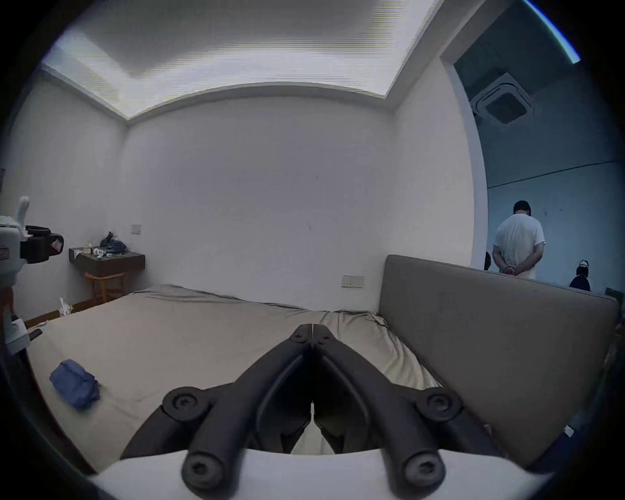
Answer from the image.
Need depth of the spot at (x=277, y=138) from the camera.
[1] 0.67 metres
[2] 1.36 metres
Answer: [2]
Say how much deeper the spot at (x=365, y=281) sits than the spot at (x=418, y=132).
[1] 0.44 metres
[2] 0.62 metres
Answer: [1]
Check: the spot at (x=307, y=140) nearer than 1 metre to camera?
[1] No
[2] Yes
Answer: [1]
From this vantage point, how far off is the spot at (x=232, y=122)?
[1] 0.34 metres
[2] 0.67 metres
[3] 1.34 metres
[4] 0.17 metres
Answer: [3]
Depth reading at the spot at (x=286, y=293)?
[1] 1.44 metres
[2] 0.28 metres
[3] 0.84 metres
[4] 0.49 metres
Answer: [1]
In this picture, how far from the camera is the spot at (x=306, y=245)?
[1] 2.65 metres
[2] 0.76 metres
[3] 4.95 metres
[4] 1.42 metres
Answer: [4]
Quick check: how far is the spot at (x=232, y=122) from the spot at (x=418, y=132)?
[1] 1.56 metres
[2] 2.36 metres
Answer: [1]
